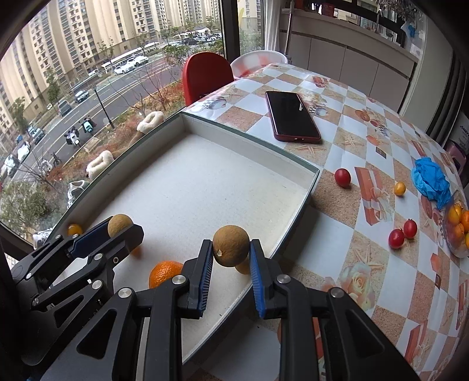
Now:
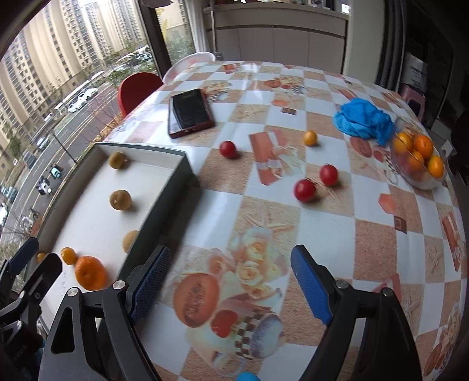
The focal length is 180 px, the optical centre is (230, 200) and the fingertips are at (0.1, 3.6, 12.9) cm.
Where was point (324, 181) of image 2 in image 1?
[406, 233]
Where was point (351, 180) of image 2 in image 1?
[419, 236]
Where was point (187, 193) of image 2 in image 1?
[304, 212]
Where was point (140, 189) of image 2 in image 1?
[245, 188]
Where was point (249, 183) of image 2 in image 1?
[358, 219]
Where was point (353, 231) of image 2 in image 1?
[414, 280]
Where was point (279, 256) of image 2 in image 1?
[371, 292]
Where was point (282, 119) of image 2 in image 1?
[377, 159]
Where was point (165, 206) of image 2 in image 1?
[295, 223]
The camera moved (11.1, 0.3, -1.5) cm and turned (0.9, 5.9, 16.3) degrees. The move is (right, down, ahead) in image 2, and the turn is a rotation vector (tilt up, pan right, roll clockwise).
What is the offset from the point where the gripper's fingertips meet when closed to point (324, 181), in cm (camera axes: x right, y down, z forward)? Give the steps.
Match in image 1: (406, 233)
Lens distortion: too large to triangulate
Depth: about 18.0 cm
Right of the camera: about 10.4 cm
Down from the camera: about -2.1 cm
From the fingertips = (right, down, depth) - fingertips = (10.4, -2.1, 18.0) - (0.1, 3.6, 12.9) = (10.3, -5.7, 5.1) cm
Between the fingers? no
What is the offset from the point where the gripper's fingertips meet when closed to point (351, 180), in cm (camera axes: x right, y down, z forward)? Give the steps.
Match in image 1: (419, 236)
Lens distortion: too large to triangulate
Depth: about 18.8 cm
Right of the camera: about 15.1 cm
Down from the camera: about -2.5 cm
From the fingertips = (right, down, depth) - fingertips = (15.1, -2.5, 18.8) - (0.1, 3.6, 12.9) = (15.0, -6.1, 5.9) cm
Between the fingers? no
